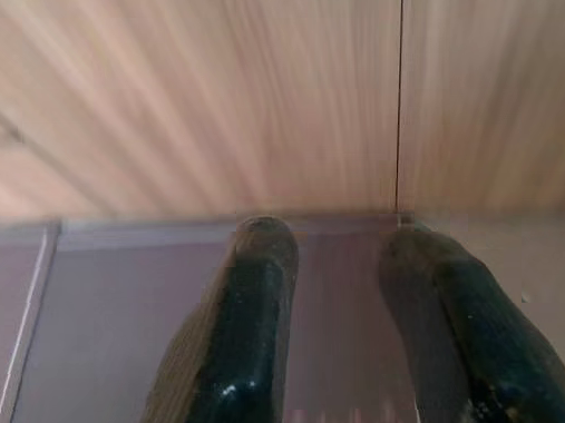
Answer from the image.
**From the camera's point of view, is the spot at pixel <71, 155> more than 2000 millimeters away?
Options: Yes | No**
No

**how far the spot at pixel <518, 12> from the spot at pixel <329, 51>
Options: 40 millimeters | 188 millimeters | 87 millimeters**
188 millimeters

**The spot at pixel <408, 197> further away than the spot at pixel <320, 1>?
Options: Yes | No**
Yes

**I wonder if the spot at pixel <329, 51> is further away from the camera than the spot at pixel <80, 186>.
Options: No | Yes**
No

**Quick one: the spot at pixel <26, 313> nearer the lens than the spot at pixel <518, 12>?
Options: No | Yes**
No

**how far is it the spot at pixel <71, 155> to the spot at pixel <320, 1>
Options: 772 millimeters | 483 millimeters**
483 millimeters

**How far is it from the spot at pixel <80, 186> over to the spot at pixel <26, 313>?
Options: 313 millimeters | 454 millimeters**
313 millimeters

